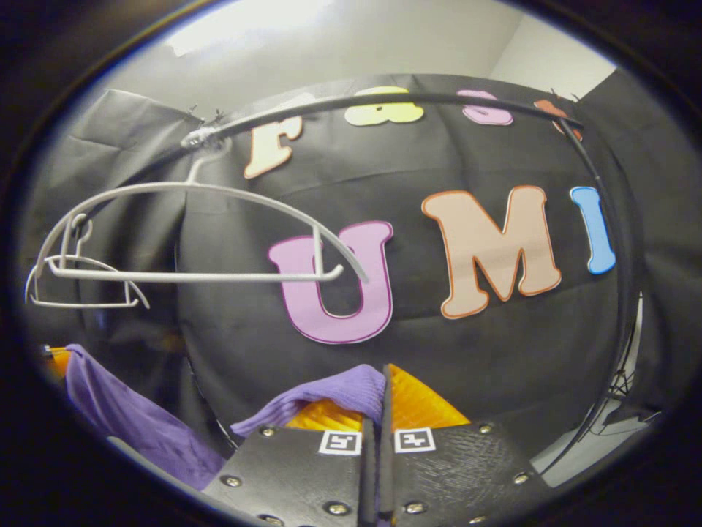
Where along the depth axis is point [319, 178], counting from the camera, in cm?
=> The depth is 54.6 cm.
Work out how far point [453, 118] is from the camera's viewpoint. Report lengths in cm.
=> Point [453, 118] sits about 52.9 cm away.
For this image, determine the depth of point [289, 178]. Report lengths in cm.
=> It's roughly 56.8 cm from the lens.
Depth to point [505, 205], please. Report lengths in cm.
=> About 43.9 cm.
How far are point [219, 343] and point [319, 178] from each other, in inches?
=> Approximately 21.7 in.
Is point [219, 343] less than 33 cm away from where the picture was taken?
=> Nope.
